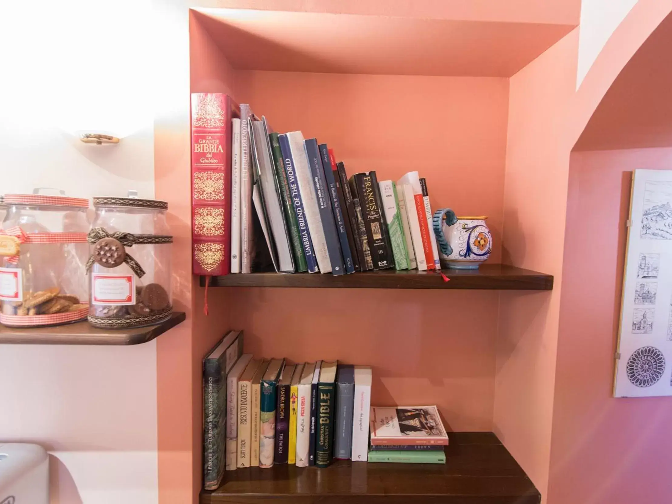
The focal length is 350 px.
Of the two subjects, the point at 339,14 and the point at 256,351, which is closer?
the point at 339,14

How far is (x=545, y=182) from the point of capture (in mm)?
853

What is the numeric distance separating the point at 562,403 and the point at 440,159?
73cm

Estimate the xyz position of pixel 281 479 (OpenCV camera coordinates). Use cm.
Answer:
(-14, 58, 89)

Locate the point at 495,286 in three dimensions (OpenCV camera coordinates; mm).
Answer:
(370, 80, 792)

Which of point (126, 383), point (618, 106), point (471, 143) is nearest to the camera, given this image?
point (618, 106)

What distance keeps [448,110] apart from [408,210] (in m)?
0.41

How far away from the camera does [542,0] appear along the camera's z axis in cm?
75

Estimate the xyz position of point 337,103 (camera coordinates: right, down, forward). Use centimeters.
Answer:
(1, -45, 105)

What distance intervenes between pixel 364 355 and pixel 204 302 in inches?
20.5

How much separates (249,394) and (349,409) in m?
0.27

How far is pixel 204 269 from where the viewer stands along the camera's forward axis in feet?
2.60

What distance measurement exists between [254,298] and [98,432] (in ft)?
1.59

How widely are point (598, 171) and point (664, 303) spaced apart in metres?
0.37

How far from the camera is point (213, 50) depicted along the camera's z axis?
35.3 inches

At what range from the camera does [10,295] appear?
715 mm

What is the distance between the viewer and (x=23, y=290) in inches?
28.9

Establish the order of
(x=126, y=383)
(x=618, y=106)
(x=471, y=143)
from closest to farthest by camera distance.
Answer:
1. (x=618, y=106)
2. (x=126, y=383)
3. (x=471, y=143)

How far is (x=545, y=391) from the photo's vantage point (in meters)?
0.83

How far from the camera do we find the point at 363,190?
838mm

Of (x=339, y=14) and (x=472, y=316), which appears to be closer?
(x=339, y=14)

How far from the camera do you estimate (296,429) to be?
94cm

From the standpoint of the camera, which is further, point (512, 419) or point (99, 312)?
point (512, 419)
